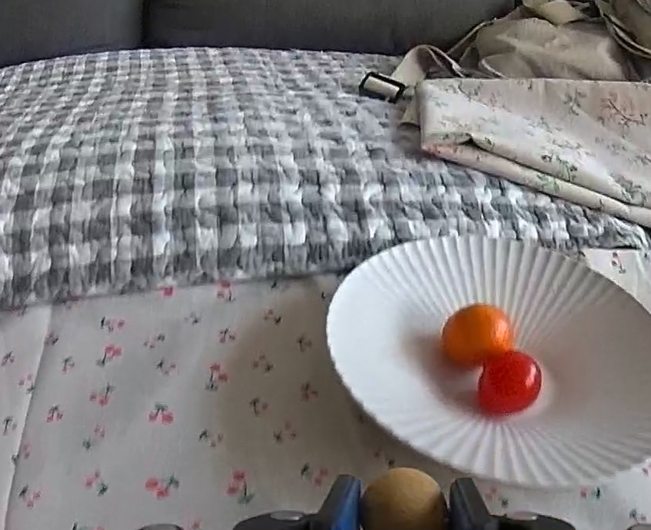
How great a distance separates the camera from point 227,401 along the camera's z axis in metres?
0.32

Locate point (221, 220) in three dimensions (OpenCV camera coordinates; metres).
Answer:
(-0.074, -0.032, 0.411)

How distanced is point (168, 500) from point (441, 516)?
0.612 feet

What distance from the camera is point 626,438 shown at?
10.46 inches

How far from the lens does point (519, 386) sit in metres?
0.30

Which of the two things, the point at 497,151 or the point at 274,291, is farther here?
the point at 497,151

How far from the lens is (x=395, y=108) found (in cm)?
59.2

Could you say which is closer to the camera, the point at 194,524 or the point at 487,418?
the point at 194,524

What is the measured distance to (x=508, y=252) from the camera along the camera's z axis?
40.0 cm

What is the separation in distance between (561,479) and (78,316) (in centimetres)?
32.1

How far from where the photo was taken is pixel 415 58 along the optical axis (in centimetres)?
74.0

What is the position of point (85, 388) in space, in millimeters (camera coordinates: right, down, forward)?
(-148, 69, 326)

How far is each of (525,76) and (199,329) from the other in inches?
20.28

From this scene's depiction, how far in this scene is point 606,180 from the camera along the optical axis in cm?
47.7

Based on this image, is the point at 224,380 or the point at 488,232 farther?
the point at 488,232

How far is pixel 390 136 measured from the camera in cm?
51.1

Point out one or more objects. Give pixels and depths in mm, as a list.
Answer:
- red tomato (509, 382): 299 mm
- white ribbed plate (609, 446): 263 mm
- grey checked blanket (142, 173): 425 mm
- cherry-print cloth (64, 422): 304 mm
- round tan fruit (404, 516): 123 mm

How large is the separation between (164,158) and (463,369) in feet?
0.90
